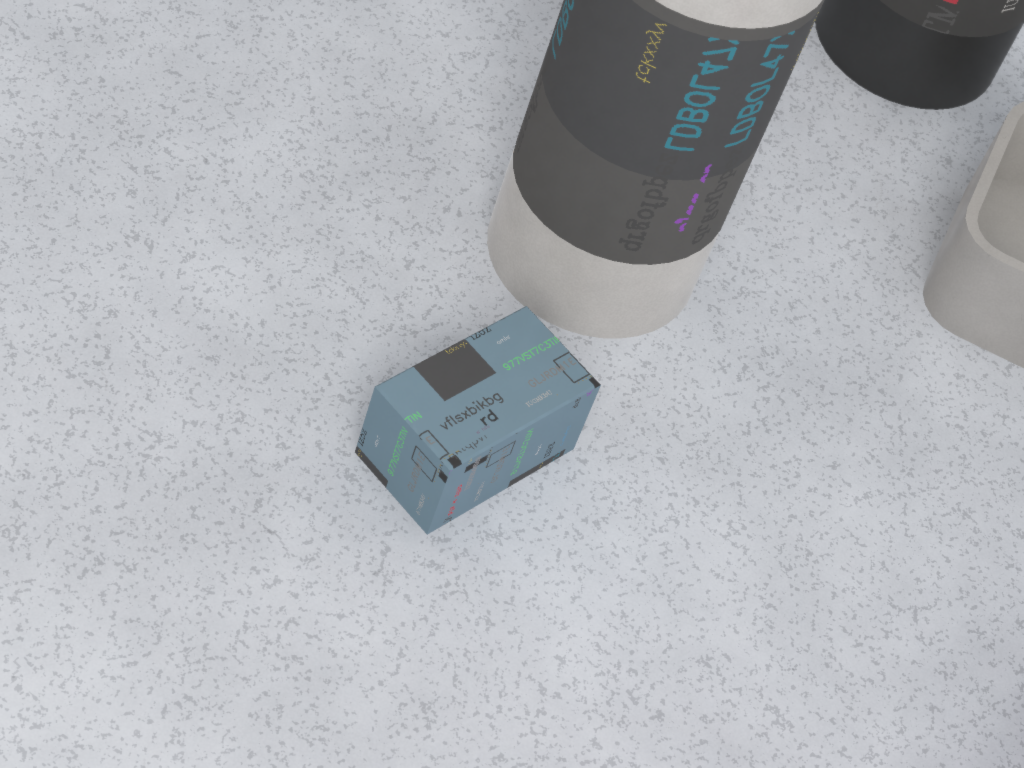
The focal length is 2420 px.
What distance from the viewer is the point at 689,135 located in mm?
752

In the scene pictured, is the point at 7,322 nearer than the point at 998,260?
Yes

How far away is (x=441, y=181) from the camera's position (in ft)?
2.815

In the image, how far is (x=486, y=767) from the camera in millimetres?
718

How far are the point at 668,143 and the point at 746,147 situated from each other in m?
0.031

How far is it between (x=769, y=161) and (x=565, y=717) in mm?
262

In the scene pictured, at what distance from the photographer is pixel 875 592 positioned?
79.1 centimetres

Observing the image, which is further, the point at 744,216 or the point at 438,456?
the point at 744,216

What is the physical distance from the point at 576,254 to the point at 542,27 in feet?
0.491

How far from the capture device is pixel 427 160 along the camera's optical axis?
0.863 metres

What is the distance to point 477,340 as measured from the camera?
2.522 feet

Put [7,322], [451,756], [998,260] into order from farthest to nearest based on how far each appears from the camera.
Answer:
[998,260]
[7,322]
[451,756]

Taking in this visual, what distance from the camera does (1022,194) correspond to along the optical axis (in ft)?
3.014

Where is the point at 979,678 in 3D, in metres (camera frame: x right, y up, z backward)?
(0.151, -0.095, -0.780)

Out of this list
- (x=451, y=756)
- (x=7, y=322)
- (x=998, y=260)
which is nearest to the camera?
(x=451, y=756)

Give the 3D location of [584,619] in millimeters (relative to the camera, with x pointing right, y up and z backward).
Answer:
(23, -74, -758)

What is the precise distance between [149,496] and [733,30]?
9.00 inches

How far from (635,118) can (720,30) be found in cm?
4.6

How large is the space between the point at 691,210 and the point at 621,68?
0.214 ft

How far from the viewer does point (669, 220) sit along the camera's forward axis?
78.4 cm

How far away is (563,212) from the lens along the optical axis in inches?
31.17

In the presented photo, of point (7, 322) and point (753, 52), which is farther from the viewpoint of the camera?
point (7, 322)

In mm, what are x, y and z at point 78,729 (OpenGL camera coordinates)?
(-125, -99, -695)
